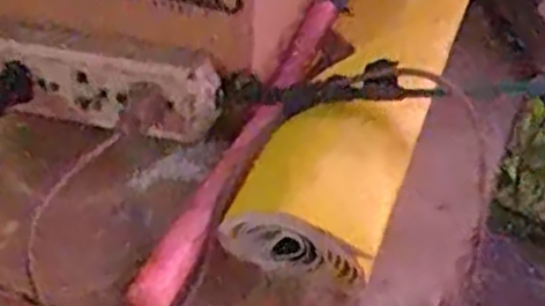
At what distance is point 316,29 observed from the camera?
55.2 centimetres

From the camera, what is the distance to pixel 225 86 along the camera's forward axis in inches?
18.04

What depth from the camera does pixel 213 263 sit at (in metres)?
0.397

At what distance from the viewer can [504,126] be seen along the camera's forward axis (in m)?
0.510

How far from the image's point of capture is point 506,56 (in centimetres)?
54.7

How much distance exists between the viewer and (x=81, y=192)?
469mm

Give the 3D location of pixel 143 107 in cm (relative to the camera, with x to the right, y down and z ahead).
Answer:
(-6.9, -2.4, 44.8)

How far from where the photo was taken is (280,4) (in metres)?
0.484

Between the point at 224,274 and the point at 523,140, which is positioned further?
the point at 523,140

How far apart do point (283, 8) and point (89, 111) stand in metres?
0.129

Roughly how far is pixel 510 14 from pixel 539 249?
173 millimetres

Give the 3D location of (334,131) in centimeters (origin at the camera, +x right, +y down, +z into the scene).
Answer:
(3.1, -1.1, 42.9)

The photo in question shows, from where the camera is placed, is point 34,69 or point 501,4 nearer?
point 34,69

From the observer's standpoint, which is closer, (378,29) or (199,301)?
(199,301)

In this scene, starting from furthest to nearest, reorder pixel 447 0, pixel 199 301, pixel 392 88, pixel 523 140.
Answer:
pixel 447 0 → pixel 523 140 → pixel 392 88 → pixel 199 301

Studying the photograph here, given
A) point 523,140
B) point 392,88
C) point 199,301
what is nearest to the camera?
point 199,301

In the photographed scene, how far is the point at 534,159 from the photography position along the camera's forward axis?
1.631 ft

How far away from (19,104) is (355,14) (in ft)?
0.687

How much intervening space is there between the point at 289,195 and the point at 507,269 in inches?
5.86

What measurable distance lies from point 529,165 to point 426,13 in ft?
0.385

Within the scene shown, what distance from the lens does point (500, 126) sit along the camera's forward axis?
1.667ft

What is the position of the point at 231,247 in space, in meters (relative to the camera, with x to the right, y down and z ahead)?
(-0.020, 0.046, 0.403)

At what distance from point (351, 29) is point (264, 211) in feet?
0.510
